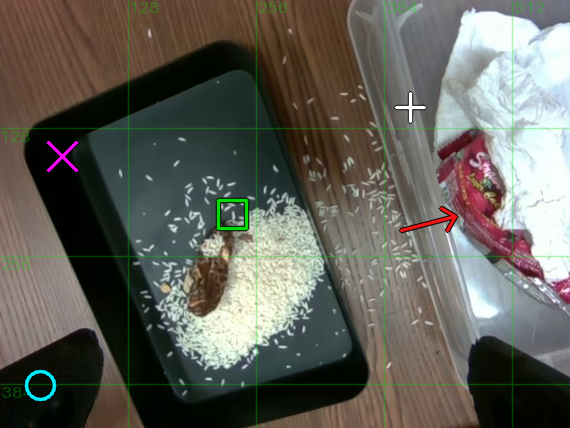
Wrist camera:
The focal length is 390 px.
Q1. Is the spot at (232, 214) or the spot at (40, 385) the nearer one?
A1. the spot at (40, 385)

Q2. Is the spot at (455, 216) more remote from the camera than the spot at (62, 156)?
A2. no

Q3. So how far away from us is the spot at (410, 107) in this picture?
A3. 27.4 centimetres

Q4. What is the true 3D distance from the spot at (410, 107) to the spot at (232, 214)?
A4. 15.6 centimetres

